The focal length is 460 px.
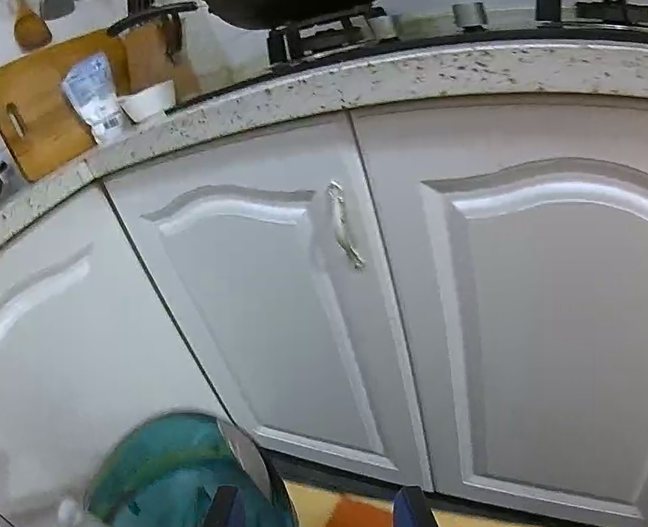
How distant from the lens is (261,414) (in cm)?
89.6

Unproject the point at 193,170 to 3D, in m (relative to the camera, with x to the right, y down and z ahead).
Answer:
(-0.169, -0.129, 0.593)

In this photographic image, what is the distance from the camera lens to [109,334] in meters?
0.713

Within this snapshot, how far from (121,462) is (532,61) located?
400 mm

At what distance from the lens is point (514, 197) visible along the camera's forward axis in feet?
1.383

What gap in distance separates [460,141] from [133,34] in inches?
32.84

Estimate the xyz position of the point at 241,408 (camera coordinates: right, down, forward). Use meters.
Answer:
(-0.174, 0.299, 0.916)

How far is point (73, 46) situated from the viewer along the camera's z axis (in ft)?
2.903

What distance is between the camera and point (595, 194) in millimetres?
375

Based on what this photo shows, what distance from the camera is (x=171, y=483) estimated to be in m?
0.221

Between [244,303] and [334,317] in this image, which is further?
[244,303]

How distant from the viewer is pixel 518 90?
13.50 inches

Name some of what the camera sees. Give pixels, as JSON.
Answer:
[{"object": "holder", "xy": [195, 526]}]

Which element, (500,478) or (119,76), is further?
(119,76)

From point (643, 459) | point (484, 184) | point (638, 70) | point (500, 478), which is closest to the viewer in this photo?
point (638, 70)

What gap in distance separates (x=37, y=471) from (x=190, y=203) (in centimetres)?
47.6

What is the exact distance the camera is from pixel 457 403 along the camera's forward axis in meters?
0.607

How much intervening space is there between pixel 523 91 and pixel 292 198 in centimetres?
29.6
